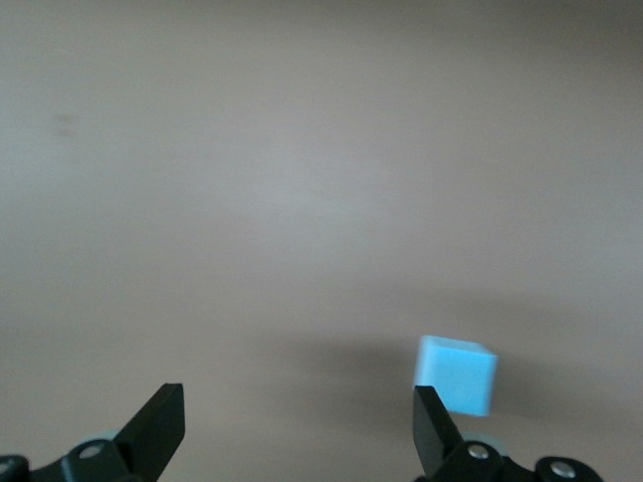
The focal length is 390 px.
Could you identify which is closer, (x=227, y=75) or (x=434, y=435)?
(x=434, y=435)

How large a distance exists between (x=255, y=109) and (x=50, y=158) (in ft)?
0.87

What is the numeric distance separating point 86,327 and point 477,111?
52.8cm

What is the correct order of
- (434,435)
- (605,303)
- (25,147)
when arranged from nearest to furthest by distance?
1. (434,435)
2. (605,303)
3. (25,147)

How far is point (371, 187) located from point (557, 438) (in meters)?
0.35

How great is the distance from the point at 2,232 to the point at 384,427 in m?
0.52

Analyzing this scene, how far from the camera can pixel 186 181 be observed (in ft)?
1.52

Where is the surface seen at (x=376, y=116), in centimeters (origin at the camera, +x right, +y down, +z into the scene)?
(5.9, -14.7, 44.4)

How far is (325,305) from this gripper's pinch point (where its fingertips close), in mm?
284

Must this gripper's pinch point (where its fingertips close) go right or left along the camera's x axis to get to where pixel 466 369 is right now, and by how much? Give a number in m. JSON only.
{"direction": "right", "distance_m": 0.150}

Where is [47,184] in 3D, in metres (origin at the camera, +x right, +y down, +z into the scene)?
(-0.343, -0.076, 0.478)

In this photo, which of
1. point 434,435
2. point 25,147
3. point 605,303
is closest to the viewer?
point 434,435

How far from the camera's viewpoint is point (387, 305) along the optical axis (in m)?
0.44

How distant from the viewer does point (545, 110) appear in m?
0.43

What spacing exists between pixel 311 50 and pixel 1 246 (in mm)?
452

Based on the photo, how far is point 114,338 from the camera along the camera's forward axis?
469 mm

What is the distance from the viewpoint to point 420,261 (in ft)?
1.44

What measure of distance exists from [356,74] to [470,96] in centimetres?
13.2

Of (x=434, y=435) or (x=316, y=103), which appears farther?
(x=316, y=103)

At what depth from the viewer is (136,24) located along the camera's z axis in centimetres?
46.9

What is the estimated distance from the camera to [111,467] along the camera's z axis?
9.6cm

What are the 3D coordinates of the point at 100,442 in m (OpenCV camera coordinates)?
(-0.063, 0.055, 0.108)

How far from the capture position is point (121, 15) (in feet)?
1.54

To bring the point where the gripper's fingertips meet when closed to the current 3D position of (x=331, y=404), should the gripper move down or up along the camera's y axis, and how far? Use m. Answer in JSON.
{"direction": "down", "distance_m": 0.120}

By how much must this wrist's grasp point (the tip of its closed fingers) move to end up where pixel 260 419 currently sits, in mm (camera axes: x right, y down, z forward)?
(-64, 141, 289)

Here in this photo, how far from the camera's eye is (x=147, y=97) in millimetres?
468
